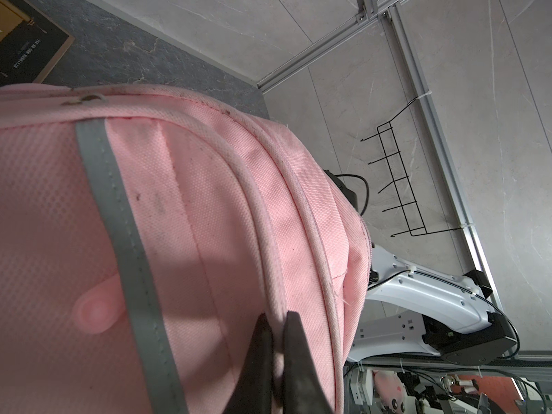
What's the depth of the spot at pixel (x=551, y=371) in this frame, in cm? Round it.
Around 60 centimeters

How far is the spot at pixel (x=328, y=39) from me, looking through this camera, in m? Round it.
Around 0.74 meters

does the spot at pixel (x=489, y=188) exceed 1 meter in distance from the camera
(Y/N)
N

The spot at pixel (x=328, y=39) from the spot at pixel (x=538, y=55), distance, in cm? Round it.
Around 54 centimeters

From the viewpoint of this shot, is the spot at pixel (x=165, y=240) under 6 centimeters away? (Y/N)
N

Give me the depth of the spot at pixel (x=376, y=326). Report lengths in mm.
Around 468 millimeters

